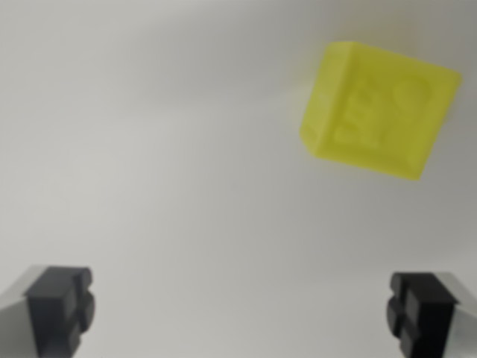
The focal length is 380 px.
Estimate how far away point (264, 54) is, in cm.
22.0
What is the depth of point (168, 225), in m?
0.251
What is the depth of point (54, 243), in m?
0.255
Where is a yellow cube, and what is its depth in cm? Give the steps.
Location: (380, 102)
Edges: (362, 166), (395, 53)
Span in the image = √((395 - 362)² + (166 - 53)²) = 118 px
Real span ≈ 5.4 cm
Distance from the camera = focal length · real span / span in the image = 380 · 5.4 / 118 = 17.4 cm
